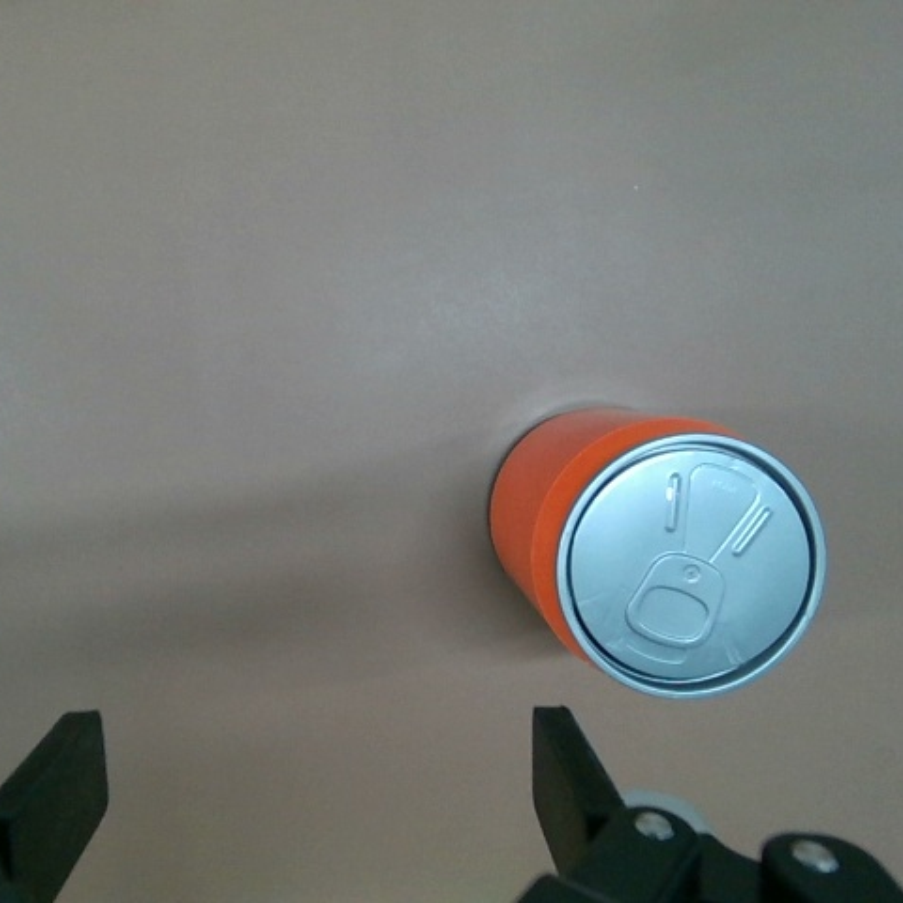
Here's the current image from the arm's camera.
would the orange can at column 657, row 537 be more than 8 centimetres across
=> Yes
For this image, determine the depth of the orange can at column 657, row 537. Answer in centimeters.
=> Around 44.3 centimetres
Let me know the length of the orange can at column 657, row 537. Answer in centimeters.
=> Around 24.1 centimetres
